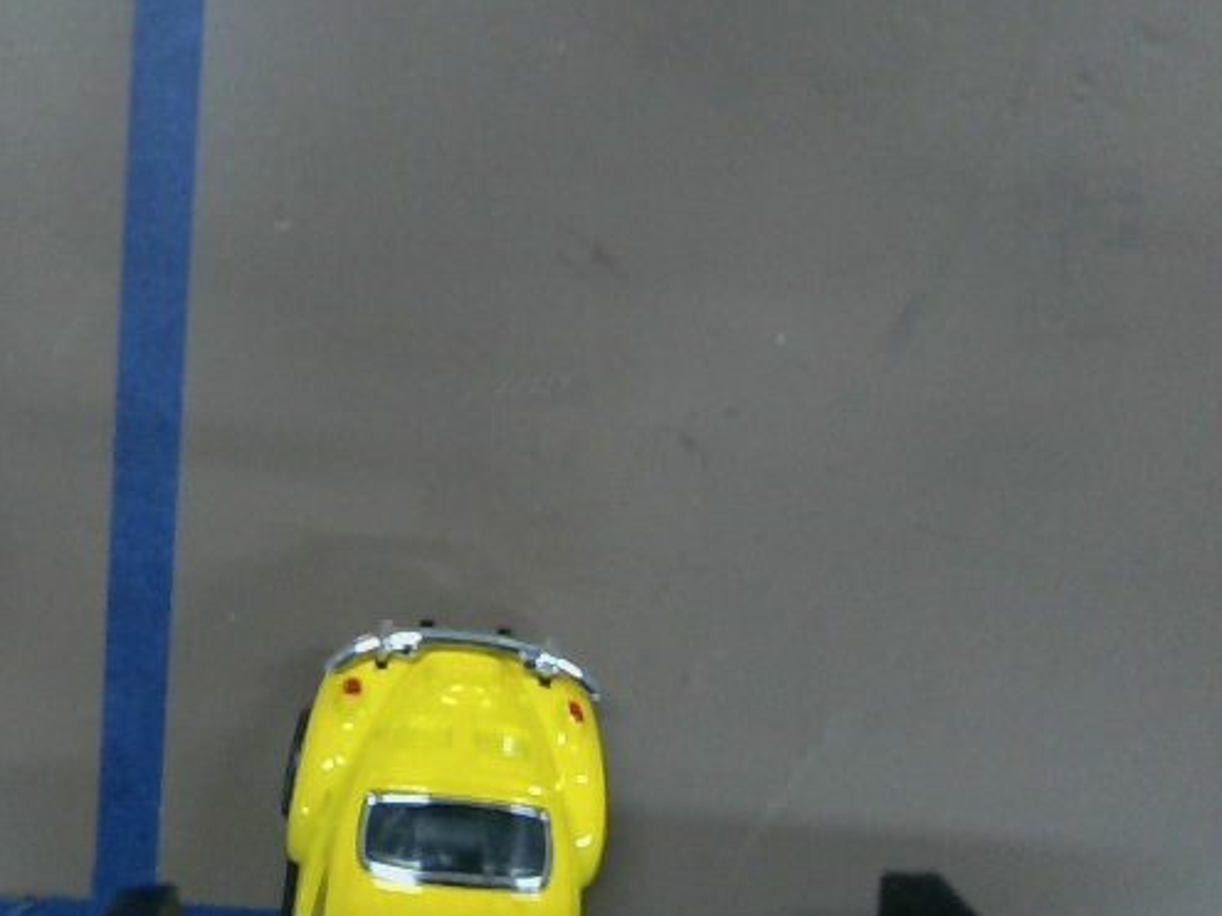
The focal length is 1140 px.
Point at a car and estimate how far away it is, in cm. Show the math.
Position in the image: (445, 788)
Opposite edges: (287, 849), (597, 875)
Span in pixels = √((597 − 287)² + (875 − 849)²) = 311 px
True span ≈ 4.6 cm
Distance = focal length × true span / span in pixels = 1140 × 4.6 / 311 = 16.9 cm
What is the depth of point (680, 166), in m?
0.17
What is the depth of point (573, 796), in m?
0.17
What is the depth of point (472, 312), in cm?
17.6
